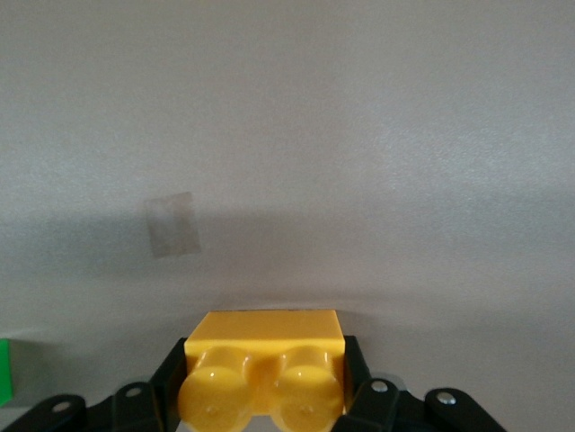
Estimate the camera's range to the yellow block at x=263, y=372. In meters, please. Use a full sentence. The estimated depth of the yellow block at x=263, y=372 from the camera is 0.133 meters.
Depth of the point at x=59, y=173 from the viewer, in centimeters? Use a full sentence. In this image, the depth of the point at x=59, y=173 is roughly 16.9 centimeters.
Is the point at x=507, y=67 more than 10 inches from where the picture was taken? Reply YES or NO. NO
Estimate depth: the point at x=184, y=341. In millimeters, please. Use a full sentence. The point at x=184, y=341 lies at roughly 152 millimeters from the camera.
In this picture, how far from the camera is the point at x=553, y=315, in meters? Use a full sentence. The camera sees the point at x=553, y=315 at a depth of 0.171 meters.
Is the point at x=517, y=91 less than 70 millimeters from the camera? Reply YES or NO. NO
